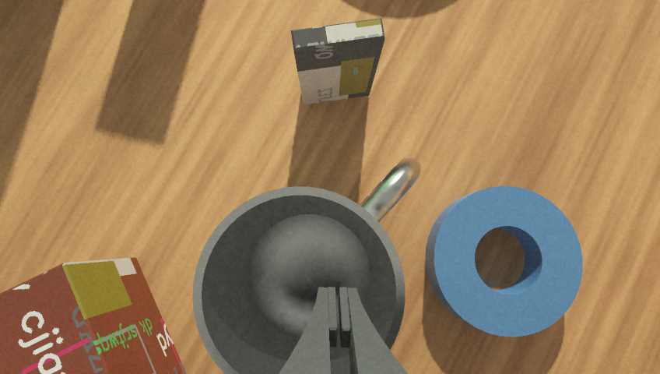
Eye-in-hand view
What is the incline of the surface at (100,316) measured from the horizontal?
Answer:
90 deg.
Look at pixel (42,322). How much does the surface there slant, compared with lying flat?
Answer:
0 deg.
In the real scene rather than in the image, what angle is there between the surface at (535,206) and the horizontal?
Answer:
0 deg.
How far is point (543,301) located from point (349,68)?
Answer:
14.0 cm.
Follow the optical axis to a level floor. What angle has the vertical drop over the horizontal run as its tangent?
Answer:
83 deg.
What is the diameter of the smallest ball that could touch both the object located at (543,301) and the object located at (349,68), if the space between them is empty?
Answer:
7.2 cm.
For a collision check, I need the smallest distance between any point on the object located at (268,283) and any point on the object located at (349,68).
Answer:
4.4 cm.
